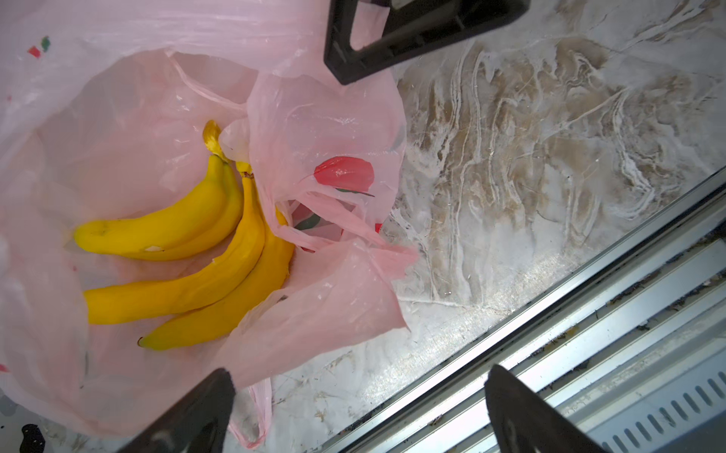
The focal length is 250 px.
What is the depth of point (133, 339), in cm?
23.4
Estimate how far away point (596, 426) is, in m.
0.23
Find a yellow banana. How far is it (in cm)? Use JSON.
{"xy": [165, 228], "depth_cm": 22.6}
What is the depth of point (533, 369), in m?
0.24
